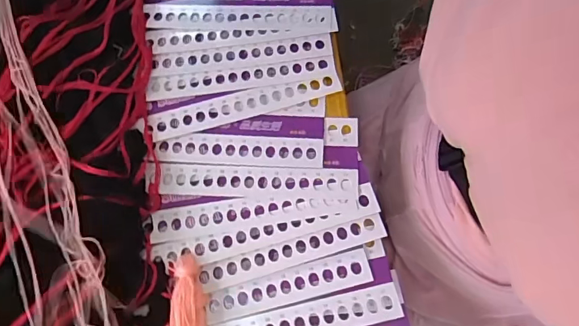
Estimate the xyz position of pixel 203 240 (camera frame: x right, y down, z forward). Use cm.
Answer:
(-8.1, 7.4, 40.9)

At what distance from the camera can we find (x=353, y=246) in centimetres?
40.3

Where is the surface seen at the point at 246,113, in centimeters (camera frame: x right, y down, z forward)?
(-4.4, -5.0, 43.8)

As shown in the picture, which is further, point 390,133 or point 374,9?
point 374,9

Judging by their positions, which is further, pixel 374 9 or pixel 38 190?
pixel 374 9

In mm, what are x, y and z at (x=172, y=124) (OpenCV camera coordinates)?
(-119, -39, 439)

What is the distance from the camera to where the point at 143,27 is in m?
0.462

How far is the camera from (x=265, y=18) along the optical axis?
464 mm

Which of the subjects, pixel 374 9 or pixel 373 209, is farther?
pixel 374 9

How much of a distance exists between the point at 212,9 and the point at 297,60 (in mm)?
113

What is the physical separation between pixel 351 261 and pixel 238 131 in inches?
6.67

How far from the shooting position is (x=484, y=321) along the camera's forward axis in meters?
0.461

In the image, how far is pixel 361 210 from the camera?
407 mm

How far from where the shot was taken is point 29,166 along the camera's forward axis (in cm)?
40.3

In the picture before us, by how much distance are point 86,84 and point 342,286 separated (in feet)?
1.028

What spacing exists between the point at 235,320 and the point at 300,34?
0.292 metres

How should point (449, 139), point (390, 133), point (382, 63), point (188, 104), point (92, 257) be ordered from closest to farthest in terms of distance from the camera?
point (449, 139) < point (92, 257) < point (188, 104) < point (390, 133) < point (382, 63)

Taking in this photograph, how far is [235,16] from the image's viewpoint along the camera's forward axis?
46.7 centimetres

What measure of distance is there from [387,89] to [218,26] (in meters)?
0.227

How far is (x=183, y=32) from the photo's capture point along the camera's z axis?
1.522ft

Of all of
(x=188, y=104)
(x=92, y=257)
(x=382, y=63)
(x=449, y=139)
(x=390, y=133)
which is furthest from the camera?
(x=382, y=63)

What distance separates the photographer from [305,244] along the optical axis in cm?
40.5

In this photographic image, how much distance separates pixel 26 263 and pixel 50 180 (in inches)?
2.93
